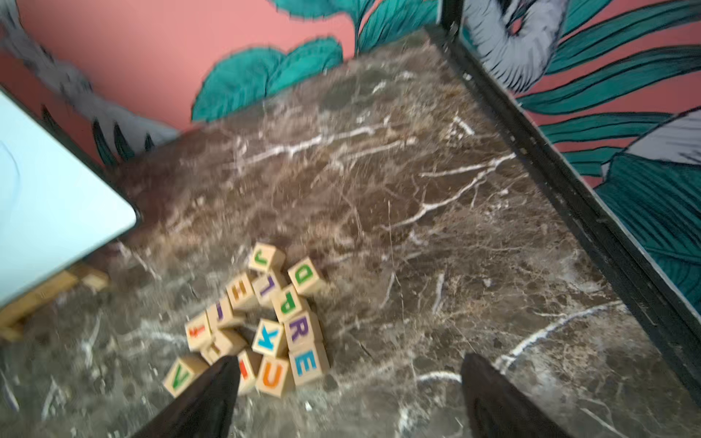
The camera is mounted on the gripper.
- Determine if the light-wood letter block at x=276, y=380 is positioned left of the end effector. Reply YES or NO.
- YES
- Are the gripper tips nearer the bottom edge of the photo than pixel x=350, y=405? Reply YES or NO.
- NO.
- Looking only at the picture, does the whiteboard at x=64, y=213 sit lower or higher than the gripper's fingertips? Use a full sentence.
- The whiteboard at x=64, y=213 is higher in the picture.
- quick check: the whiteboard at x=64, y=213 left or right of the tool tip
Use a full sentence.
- Horizontally, the whiteboard at x=64, y=213 is offset from the gripper to the left.
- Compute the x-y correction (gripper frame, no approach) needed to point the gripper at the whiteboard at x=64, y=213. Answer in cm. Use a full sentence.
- In gripper coordinates, pointing the fingers straight at the whiteboard at x=64, y=213 calls for a shift of 36.8 cm left and 4.1 cm down.
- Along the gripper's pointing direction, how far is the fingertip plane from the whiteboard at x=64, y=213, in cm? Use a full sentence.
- For the fingertips to be even with the whiteboard at x=64, y=213, the arm must advance 22.4 cm.
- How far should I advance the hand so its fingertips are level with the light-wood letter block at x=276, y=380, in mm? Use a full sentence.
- The fingertips would draw level with the light-wood letter block at x=276, y=380 after a forward move of 92 mm.
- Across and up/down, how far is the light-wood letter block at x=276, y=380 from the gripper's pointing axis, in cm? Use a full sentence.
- Aligning the claw with the light-wood letter block at x=276, y=380 in the end effector's frame takes 7.3 cm left and 15.3 cm down.
